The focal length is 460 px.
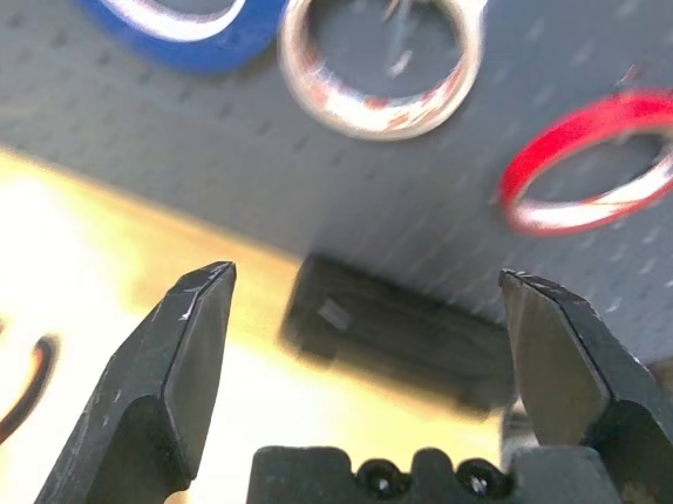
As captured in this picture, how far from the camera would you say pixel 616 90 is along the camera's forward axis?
22.0cm

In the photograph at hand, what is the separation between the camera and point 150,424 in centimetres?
7.5

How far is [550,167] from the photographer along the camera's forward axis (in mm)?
263

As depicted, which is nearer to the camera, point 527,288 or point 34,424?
point 527,288

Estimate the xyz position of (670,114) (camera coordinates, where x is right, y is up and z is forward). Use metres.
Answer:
(0.155, 0.064, 0.217)

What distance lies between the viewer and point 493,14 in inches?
8.00

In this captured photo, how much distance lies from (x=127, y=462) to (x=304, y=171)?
0.844 ft

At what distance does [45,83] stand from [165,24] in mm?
120

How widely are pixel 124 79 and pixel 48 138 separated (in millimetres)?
108

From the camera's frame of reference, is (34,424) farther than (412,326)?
No

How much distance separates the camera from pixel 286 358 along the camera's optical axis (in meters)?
0.366

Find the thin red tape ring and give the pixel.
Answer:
(606, 162)

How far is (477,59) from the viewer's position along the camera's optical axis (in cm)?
20.3

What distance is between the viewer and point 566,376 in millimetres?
90

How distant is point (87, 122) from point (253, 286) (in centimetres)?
17.2

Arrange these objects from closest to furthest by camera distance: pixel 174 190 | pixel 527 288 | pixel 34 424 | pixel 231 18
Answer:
pixel 527 288 < pixel 231 18 < pixel 34 424 < pixel 174 190

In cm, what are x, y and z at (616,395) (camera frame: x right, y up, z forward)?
(4.6, -2.4, 7.6)

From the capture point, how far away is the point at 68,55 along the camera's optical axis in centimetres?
27.0
